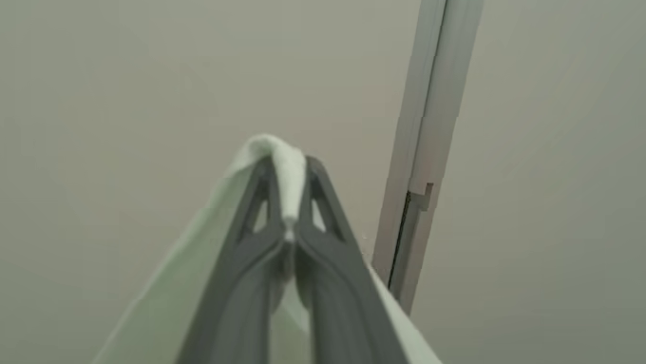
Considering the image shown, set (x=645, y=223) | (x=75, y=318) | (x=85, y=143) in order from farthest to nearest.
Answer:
(x=645, y=223)
(x=75, y=318)
(x=85, y=143)

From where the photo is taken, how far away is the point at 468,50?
0.490 m

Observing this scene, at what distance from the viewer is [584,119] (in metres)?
0.548

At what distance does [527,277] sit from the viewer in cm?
59.1

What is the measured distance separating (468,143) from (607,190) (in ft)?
0.678

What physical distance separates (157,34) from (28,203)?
0.639 ft

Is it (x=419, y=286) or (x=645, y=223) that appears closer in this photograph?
(x=419, y=286)

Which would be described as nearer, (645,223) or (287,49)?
(287,49)

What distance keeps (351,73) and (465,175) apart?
179 millimetres

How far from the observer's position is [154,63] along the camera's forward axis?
1.343 feet

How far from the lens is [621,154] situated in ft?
1.889

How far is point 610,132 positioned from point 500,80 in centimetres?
16.8

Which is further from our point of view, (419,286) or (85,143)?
(419,286)

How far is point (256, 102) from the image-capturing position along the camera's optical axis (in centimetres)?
44.5

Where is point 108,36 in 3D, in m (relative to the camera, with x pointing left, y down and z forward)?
(0.189, -0.128, 0.393)

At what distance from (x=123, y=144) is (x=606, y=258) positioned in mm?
595

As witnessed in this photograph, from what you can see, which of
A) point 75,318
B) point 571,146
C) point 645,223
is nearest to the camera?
point 75,318

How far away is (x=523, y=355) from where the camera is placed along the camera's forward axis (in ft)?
2.051

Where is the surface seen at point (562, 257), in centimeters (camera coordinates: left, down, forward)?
(-29.7, 9.2, 59.6)

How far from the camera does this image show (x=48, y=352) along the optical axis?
0.456 meters

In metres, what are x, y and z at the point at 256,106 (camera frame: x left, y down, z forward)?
(0.064, -0.073, 0.446)

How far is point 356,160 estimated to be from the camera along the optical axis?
0.491 m

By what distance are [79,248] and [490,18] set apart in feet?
1.557
